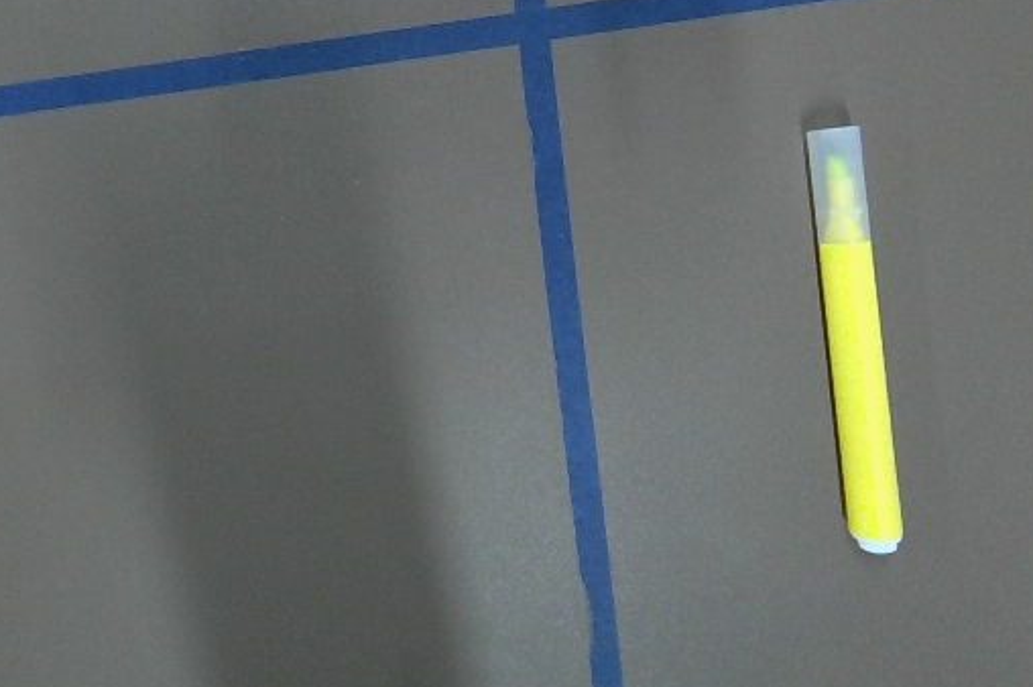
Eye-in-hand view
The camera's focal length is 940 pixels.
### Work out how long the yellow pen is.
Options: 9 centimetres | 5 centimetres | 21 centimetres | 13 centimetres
13 centimetres

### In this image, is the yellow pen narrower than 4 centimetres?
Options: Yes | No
Yes

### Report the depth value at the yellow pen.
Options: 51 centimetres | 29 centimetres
29 centimetres

